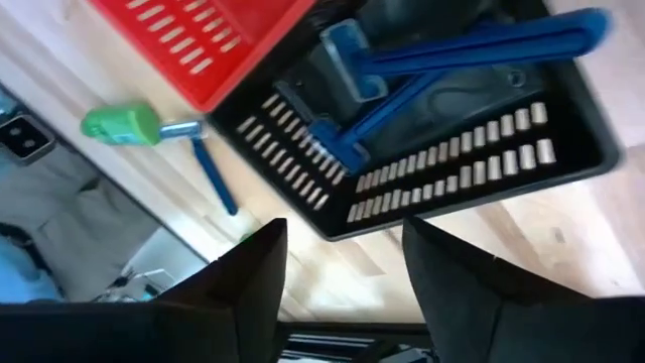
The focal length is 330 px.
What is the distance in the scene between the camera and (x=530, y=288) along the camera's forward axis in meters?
0.063

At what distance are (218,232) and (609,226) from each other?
364 mm

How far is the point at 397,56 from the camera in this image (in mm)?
152

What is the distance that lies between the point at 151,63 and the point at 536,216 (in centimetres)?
24.0

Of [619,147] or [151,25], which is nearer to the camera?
[619,147]

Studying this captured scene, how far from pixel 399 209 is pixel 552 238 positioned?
11.2cm

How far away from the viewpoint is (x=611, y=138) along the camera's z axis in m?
0.110

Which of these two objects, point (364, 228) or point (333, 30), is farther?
point (364, 228)

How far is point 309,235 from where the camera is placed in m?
0.323

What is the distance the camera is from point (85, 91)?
0.320 meters

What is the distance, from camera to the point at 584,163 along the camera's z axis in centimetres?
11.6

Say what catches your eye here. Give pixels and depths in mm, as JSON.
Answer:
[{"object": "black basket", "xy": [455, 151], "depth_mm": 170}]

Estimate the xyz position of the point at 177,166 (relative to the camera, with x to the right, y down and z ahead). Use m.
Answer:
(-0.148, -0.014, 0.341)

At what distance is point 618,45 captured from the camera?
0.134 metres

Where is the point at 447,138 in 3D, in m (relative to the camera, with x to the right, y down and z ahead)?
(0.070, -0.023, 0.180)

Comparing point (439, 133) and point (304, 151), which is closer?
point (439, 133)

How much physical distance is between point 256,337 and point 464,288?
1.92 inches

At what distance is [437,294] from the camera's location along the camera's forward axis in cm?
8.8
